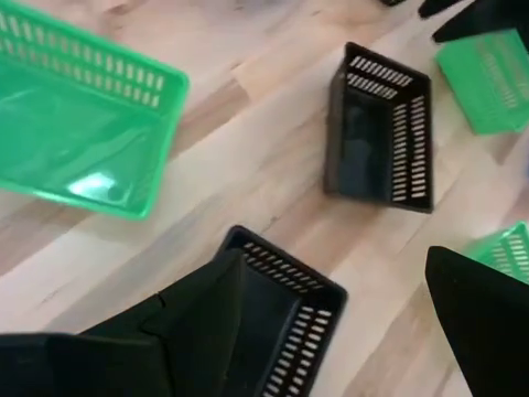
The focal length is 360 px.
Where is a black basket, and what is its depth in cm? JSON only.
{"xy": [379, 120], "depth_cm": 41.9}
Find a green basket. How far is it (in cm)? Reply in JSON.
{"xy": [65, 105], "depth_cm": 27.1}
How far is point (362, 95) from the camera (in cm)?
41.3
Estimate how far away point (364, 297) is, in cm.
36.4
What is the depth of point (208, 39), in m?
0.338
